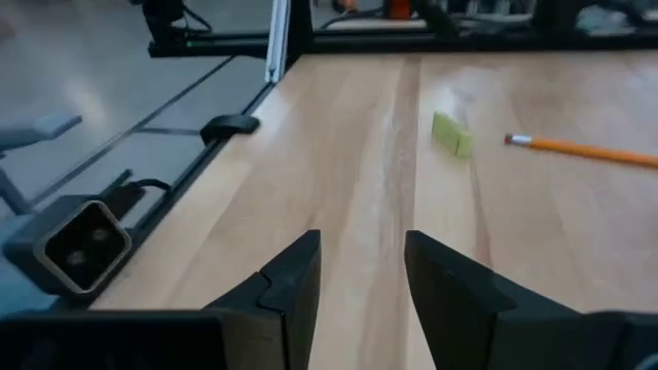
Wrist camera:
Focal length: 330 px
Q: As the camera sees it, are both 'the gripper isn't right of the small yellow-green block @ [450, 134]' and 'the small yellow-green block @ [450, 134] isn't left of the gripper' true? Answer in JSON.
A: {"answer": "yes"}
Q: Would someone who claims the small yellow-green block @ [450, 134] lies right of the image centre be mistaken? Answer in JSON.
A: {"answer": "no"}
